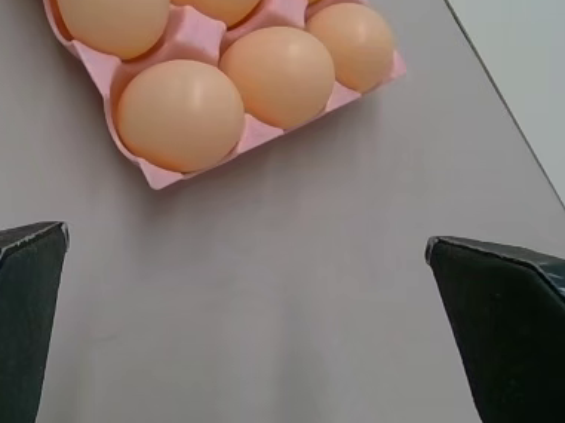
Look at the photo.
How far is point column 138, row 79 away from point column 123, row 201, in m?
0.043m.
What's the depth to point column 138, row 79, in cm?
19.6cm.
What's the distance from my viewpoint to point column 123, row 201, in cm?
20.6cm.
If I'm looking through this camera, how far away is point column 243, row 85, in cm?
21.4cm.
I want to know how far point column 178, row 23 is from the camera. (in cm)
21.1cm.
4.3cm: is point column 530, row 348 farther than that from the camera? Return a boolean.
True
